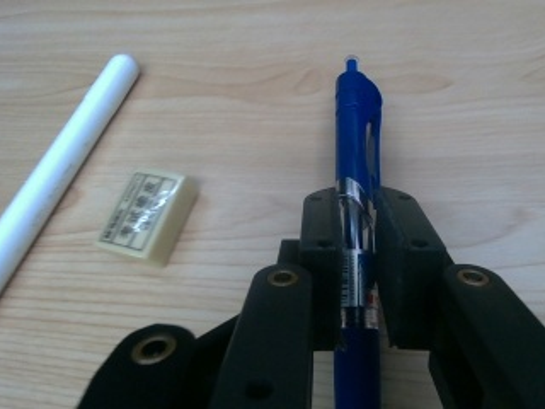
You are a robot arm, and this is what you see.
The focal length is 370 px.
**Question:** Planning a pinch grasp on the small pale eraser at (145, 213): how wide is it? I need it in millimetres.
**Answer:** 23

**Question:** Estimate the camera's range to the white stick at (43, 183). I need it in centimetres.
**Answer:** 14.2

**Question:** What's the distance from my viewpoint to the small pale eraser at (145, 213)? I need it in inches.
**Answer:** 4.9

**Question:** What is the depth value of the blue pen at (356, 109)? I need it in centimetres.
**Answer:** 10.8

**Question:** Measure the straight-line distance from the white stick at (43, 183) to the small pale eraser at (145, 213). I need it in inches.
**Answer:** 2.0

